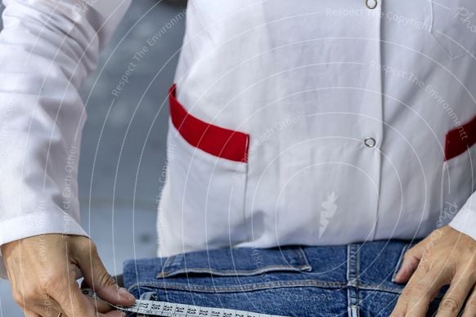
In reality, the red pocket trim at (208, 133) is 27 millimeters wide.
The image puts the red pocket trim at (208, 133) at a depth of 982 millimeters.
